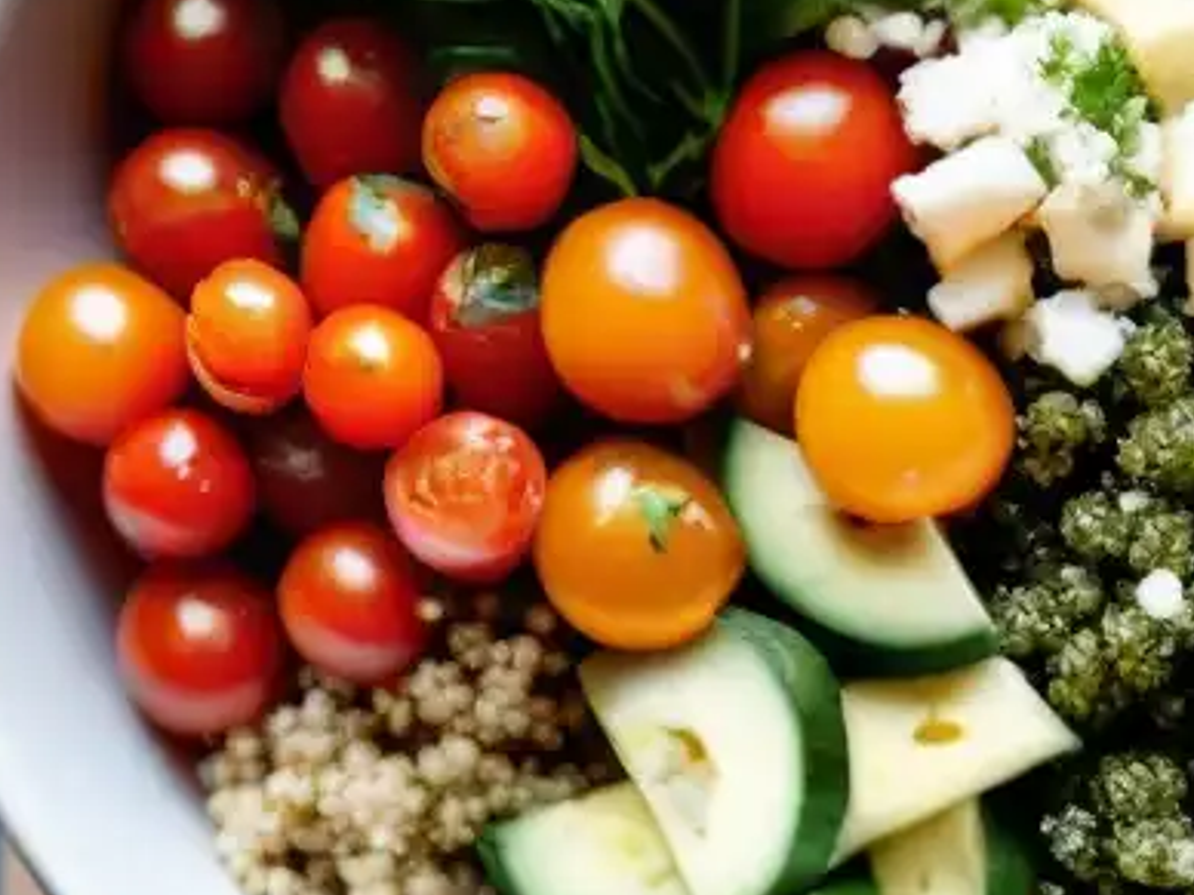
distance from camera to the red cherry tomato at 810,161?
[1] 16 cm
[2] 47 cm
[3] 83 cm
[4] 27 cm
-> 2
Let me know whether the white ceramic bowl is farther from the camera than 40 cm.
[1] No
[2] Yes
-> 2
What is the depth value of the surface at 466,278?
[1] 142 cm
[2] 48 cm
[3] 83 cm
[4] 28 cm
-> 2
